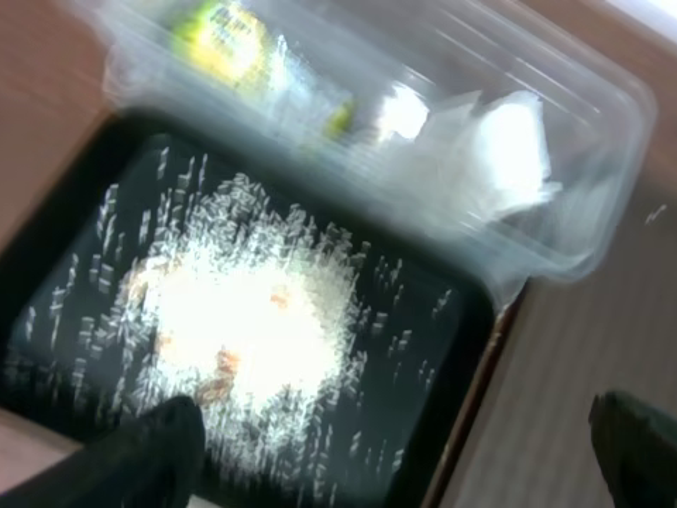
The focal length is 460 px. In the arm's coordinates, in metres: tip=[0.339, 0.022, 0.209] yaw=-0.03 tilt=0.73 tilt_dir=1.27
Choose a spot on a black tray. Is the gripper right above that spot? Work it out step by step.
Black tray: at (392, 411)
Where the gripper would land: (311, 384)
Error right in the picture ≈ 0.055 m
Error up in the picture ≈ -0.017 m
Picture right, in the arm's axes = (cos(yaw), sin(yaw)) = (cos(-0.03), sin(-0.03)) = (1.000, -0.030)
Picture up, in the arm's axes = (-sin(yaw), cos(yaw)) = (0.030, 1.000)
Move = error right × picture right + error up × picture up = 0.055 × (1.000, -0.030) + (-0.017) × (0.030, 1.000) = (0.054, -0.019) m
Target = tip + move = (0.339, 0.022) + (0.054, -0.019) = (0.393, 0.003) m
Length of the move = √(0.054² + (-0.019)²) = 0.057 m
Lined up (within 0.02 m)? 0.057 ≥ 0.02, so no
